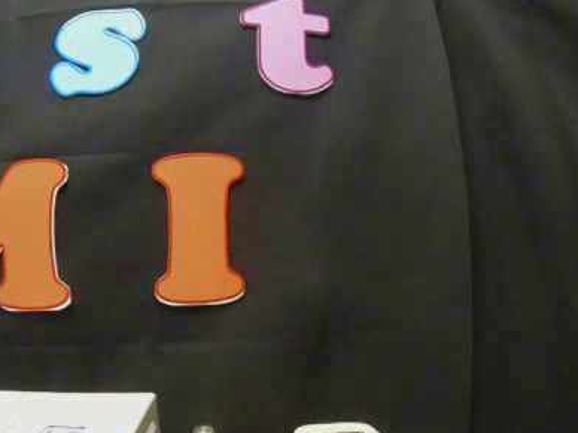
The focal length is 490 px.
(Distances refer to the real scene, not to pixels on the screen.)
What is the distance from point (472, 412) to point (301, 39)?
3.088 ft

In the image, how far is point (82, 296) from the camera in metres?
0.75

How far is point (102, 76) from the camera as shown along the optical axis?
83.1cm

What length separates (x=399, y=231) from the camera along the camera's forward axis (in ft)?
2.92

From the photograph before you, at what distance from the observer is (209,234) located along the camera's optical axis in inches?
32.07

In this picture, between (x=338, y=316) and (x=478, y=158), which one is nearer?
(x=338, y=316)

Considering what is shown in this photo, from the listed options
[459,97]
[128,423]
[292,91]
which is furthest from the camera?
[459,97]

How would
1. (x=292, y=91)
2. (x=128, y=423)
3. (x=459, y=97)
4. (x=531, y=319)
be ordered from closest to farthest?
1. (x=128, y=423)
2. (x=531, y=319)
3. (x=292, y=91)
4. (x=459, y=97)

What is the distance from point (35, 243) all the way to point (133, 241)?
18.1 cm

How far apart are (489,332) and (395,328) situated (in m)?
0.20

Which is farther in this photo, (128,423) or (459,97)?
(459,97)

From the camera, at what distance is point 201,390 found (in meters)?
0.76

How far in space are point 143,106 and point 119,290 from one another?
38.3 centimetres

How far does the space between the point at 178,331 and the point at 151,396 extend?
0.23 metres

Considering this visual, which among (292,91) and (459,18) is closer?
(292,91)

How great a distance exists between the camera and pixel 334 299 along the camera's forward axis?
0.84 metres

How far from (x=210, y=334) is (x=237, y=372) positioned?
0.09 meters

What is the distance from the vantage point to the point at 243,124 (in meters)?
0.87

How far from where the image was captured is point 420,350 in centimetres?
84.9

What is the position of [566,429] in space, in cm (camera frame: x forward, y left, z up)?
(62.6, -47.6, -38.8)

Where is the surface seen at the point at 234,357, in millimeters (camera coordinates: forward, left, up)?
(782, 95, -276)

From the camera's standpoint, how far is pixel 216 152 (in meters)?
0.85

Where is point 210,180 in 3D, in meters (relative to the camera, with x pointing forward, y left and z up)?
(0.833, 0.138, 0.074)
